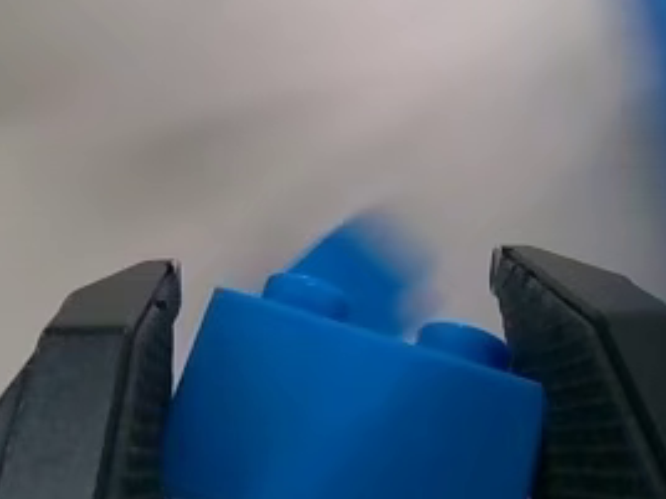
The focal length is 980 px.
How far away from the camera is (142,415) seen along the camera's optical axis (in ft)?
0.252

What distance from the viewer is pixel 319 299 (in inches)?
3.70

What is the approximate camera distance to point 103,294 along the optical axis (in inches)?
3.48

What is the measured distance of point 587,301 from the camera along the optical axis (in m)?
0.083

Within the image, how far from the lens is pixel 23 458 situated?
0.216ft

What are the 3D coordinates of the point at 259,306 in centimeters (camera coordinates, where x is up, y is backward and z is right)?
(-0.5, -9.0, -0.7)

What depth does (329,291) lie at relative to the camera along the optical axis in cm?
9.5

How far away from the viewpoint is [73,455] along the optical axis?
66 mm

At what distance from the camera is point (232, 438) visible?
85 millimetres

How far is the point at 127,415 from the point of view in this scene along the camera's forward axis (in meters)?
0.072
